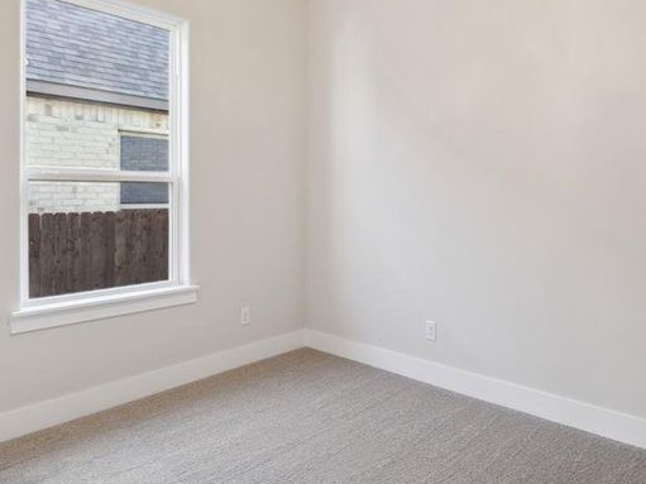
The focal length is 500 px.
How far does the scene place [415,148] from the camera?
3222 millimetres

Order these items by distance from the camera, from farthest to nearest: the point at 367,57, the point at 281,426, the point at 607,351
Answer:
the point at 367,57 → the point at 281,426 → the point at 607,351

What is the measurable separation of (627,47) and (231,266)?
2.85m

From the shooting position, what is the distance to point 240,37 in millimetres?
3591

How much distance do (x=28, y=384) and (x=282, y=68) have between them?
2.52m

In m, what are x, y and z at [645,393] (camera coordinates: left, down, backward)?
(-1.58, 0.75, -2.25)

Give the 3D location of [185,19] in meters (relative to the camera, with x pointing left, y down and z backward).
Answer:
(0.86, -1.45, -3.33)

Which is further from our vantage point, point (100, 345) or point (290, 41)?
point (290, 41)

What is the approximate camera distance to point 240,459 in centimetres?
252

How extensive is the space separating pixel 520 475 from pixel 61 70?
10.4 ft

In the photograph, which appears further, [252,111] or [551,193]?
[252,111]

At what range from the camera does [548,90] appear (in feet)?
8.20

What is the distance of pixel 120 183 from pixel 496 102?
2.32 m

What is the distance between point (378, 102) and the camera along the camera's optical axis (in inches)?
135

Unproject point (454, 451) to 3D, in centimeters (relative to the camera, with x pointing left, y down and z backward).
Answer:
(-65, 101, -241)

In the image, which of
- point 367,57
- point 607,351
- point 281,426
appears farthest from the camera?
point 367,57

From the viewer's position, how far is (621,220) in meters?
2.26

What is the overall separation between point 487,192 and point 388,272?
962mm

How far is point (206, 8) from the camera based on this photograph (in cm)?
341

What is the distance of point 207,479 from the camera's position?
2374 mm

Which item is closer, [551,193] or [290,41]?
[551,193]

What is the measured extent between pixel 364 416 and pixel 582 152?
73.8 inches

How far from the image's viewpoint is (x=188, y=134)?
134 inches
